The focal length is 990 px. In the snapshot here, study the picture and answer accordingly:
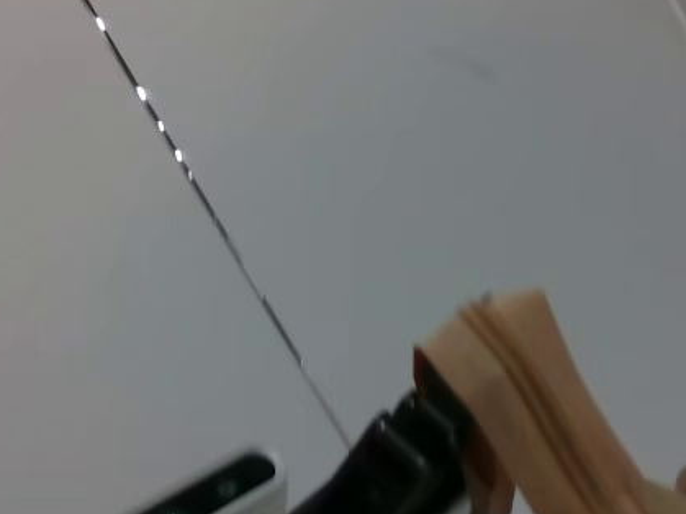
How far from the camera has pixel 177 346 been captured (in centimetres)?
74.8

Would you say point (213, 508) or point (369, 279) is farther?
point (369, 279)

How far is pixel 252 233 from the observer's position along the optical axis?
0.755 m

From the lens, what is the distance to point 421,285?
764 mm

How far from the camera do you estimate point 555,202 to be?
0.775 m

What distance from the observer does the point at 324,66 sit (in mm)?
764

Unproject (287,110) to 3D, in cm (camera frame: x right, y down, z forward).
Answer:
(-4.2, -11.1, 76.0)

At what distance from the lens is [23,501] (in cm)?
73.7

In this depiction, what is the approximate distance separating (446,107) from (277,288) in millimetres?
192

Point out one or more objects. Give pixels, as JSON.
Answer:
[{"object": "zipper", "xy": [557, 428]}]

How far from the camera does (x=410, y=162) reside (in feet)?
2.514

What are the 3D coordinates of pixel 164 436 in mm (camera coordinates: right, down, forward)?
(-132, 134, 745)

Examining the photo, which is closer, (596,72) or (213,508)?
(213,508)

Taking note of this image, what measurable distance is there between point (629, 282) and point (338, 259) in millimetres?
233

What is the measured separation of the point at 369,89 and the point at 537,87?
13.3 cm

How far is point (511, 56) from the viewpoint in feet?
2.545

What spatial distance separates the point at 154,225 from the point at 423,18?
0.258 meters
